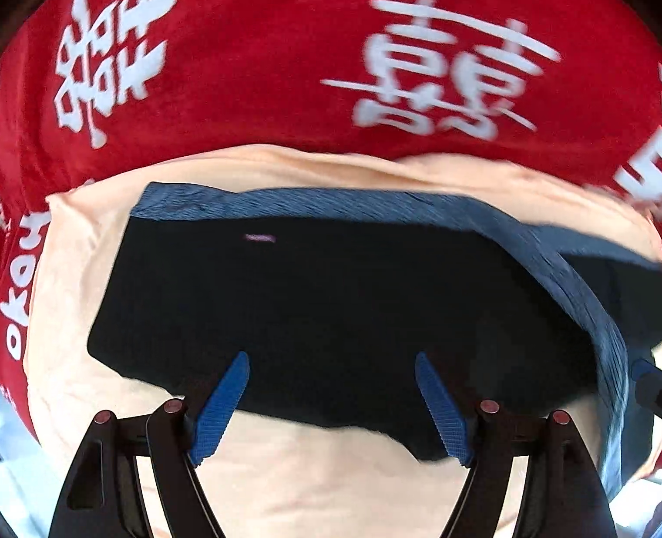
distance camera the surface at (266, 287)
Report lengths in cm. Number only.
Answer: 21
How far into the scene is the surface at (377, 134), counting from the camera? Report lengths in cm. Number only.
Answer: 22
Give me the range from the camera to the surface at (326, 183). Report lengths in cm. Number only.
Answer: 25
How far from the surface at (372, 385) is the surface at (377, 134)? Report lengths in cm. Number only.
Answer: 21
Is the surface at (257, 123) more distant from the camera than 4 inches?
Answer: yes
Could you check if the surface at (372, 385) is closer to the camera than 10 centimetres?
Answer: no
